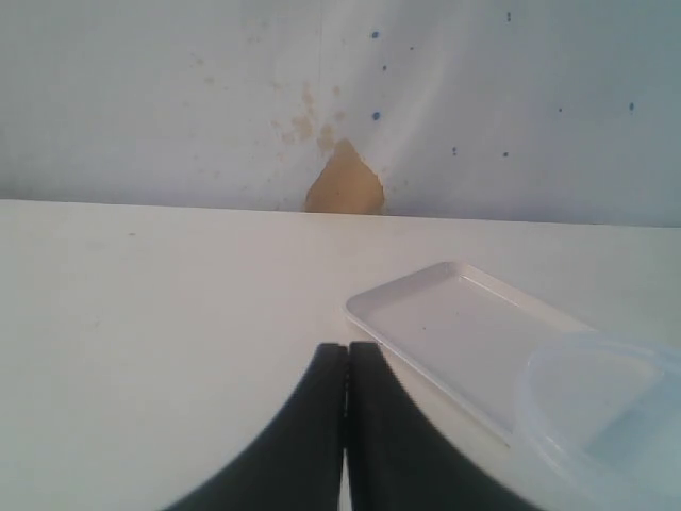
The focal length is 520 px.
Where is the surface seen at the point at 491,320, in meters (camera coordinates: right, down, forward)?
(0.145, 0.085, 0.499)

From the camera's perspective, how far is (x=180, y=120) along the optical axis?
2.144 feet

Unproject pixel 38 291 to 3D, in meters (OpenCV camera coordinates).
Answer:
(-0.284, 0.056, 0.501)

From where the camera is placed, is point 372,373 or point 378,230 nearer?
point 372,373

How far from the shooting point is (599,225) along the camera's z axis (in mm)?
767

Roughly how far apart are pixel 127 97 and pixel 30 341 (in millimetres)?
318

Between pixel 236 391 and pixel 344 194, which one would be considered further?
pixel 344 194

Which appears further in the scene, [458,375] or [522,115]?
[522,115]

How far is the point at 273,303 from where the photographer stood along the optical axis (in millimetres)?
503

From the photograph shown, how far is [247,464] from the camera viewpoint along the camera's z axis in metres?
0.069

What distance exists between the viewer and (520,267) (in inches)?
23.94

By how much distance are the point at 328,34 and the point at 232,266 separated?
0.935 feet

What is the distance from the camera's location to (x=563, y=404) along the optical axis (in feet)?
1.309

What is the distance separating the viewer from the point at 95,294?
0.502m

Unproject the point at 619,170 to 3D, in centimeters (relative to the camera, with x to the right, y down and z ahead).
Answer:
(39.1, -8.5, 73.5)

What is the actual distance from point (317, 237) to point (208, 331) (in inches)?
8.32

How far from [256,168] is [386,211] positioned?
19.1 centimetres

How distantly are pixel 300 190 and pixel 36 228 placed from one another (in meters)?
0.320

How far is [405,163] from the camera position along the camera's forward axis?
2.315 ft

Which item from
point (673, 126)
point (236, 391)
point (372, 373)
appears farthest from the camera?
point (673, 126)

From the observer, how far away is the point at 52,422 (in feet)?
1.228

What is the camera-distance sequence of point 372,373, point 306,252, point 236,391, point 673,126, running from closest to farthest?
point 372,373
point 236,391
point 306,252
point 673,126

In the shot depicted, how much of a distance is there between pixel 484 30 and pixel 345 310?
36.7cm
